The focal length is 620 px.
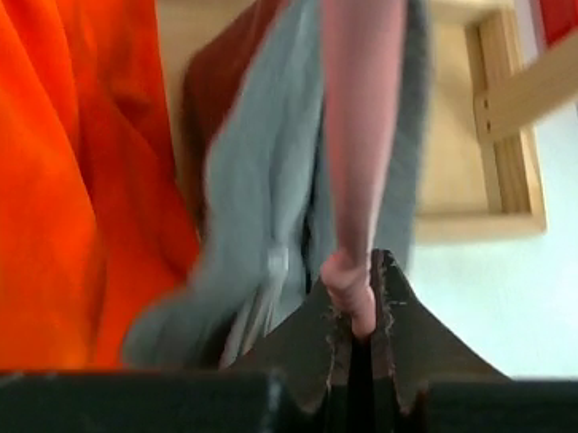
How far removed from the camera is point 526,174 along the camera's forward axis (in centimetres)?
54.8

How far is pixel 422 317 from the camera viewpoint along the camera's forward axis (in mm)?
98

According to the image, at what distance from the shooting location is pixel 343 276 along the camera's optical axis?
102 millimetres

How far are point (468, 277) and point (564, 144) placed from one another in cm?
18.8

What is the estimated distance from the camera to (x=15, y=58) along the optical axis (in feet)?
0.583

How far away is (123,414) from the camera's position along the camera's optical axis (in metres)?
0.035

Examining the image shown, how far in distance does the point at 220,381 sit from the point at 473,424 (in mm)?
14

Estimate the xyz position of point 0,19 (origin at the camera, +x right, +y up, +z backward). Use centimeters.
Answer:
(-7.4, 5.1, -16.9)

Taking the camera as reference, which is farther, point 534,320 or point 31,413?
point 534,320

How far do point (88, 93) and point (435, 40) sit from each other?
37.8cm

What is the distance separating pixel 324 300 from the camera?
108 millimetres

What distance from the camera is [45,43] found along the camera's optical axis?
0.215m

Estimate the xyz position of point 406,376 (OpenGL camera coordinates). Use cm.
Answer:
(1.4, -1.9, -7.5)

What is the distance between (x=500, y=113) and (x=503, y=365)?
0.766 feet

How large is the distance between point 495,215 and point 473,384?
0.575 metres

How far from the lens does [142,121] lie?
44.7 cm

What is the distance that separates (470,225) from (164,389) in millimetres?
523

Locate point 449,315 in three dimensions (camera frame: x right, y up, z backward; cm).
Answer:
(14.6, -9.1, -55.9)

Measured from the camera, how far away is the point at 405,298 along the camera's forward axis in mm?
107
